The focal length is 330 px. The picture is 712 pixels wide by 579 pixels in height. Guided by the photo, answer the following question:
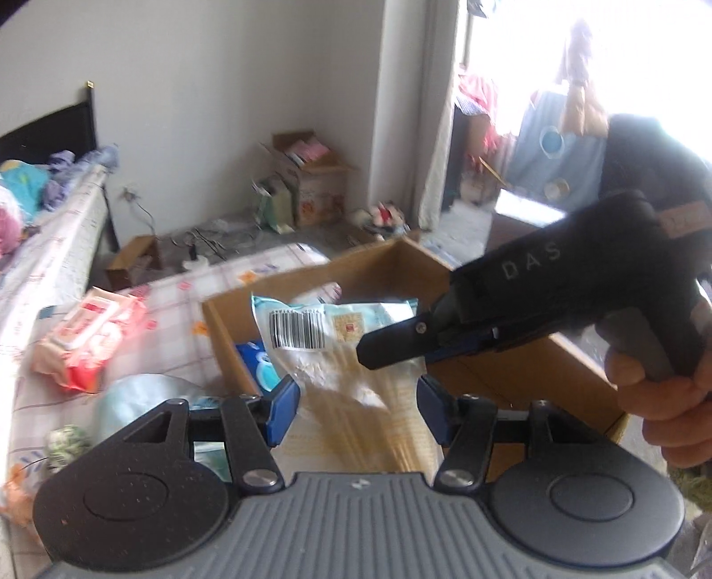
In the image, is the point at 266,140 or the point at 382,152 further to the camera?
the point at 266,140

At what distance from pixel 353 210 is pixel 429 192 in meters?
0.422

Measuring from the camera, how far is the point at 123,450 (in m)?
0.058

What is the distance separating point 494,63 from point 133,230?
8.818 feet

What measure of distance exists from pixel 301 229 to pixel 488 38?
2.013 metres

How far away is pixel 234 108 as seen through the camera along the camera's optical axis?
1.502 m

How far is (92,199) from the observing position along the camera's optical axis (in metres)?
0.921

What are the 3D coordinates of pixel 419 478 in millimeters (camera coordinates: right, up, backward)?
(11, -36, -60)

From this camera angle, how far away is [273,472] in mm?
62

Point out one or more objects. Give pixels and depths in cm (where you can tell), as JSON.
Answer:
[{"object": "patterned tablecloth", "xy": [169, 303], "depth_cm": 48.0}, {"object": "soft tissue pack", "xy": [342, 356]}, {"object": "red-and-white wipes pack", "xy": [89, 343], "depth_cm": 33.3}, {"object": "light blue pack", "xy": [137, 401], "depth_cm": 21.7}]

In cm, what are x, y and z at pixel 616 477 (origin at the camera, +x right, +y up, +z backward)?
(5.6, -3.8, -4.9)

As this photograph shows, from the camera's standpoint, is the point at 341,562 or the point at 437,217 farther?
the point at 437,217

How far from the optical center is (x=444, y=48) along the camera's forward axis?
3.888 ft

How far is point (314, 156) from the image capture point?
1565mm

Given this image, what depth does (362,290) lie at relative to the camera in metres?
0.468

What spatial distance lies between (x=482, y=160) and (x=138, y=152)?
2314 millimetres

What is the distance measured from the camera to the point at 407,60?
49.56 inches

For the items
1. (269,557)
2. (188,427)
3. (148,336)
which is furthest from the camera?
(148,336)
